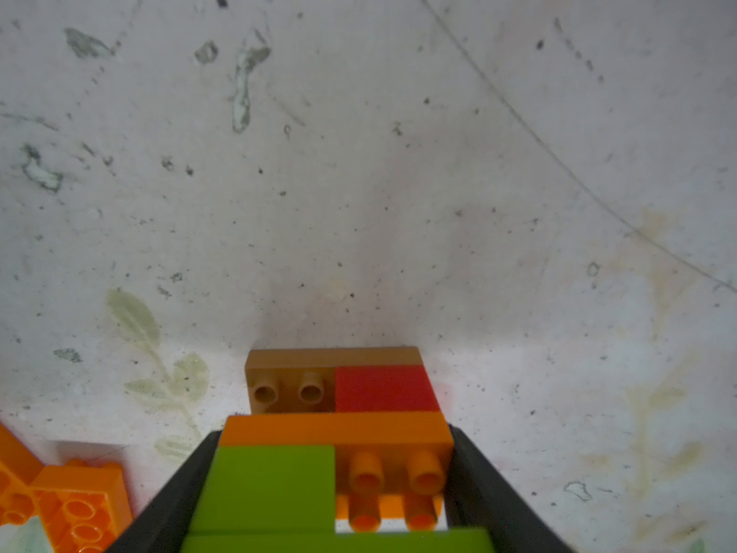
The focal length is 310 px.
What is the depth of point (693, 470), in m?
0.15
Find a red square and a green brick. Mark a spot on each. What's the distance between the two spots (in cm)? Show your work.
Red square: pixel (370, 388), depth ≈ 10.3 cm
Green brick: pixel (269, 486), depth ≈ 7.3 cm
Gap across the image ≈ 3.0 cm
Depth gap = 10.3 − 7.3 = 3.0 cm
Distance = √(gap across the image² + depth gap²) = √(3.0² + 3.0²) = 4.2 cm
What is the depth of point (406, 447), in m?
0.08
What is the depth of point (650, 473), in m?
0.15
